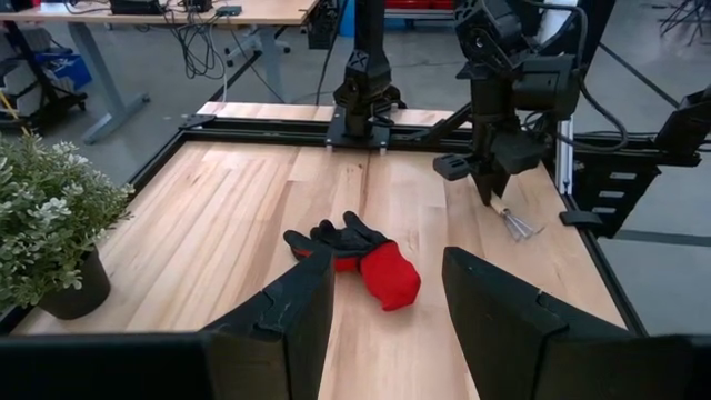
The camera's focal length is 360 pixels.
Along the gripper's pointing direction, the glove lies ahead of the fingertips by 30.1 centimetres.
